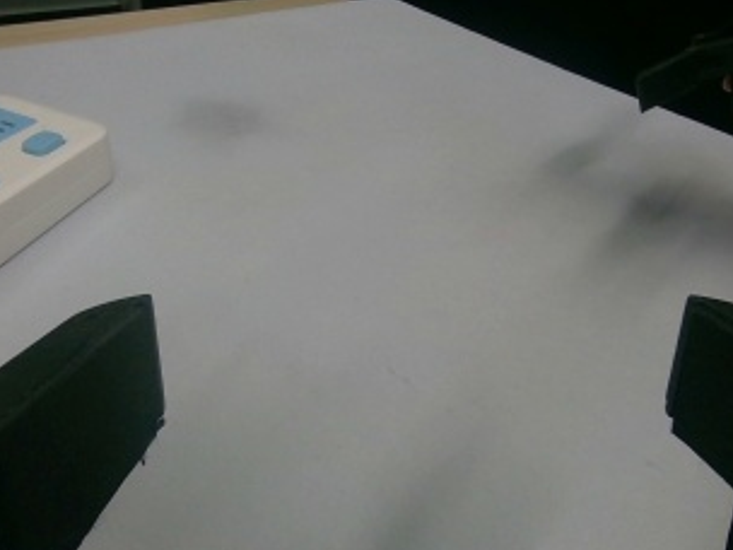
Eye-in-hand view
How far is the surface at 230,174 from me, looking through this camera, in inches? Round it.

~12 inches

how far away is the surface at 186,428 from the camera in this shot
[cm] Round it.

~18 centimeters

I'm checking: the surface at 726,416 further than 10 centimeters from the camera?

No

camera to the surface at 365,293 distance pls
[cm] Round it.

~25 centimeters

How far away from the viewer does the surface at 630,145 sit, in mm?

~453 millimeters

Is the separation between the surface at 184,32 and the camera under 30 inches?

Yes

